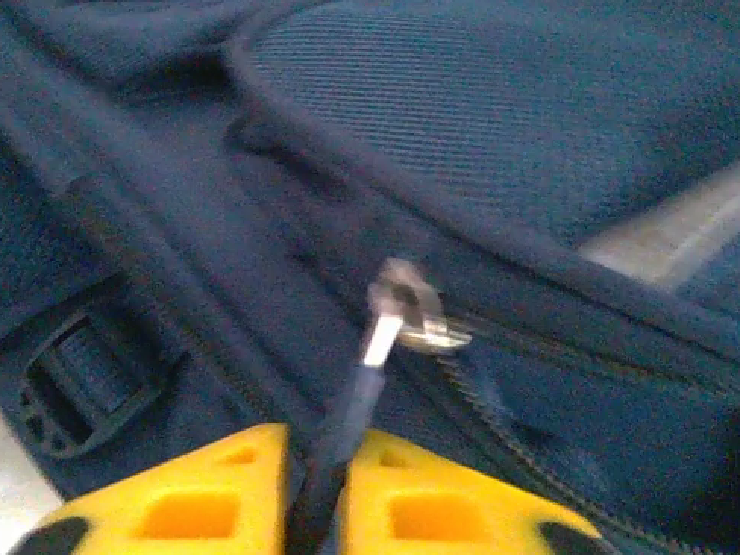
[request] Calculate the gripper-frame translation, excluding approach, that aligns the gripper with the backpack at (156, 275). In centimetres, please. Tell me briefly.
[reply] Just 3.4 cm left and 0.8 cm up.
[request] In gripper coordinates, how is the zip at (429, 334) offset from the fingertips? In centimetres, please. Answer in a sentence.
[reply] 1.7 cm right, 2.3 cm up and 0.2 cm forward to get there.
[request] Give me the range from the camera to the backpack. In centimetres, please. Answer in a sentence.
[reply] I'd say 13.0 cm.
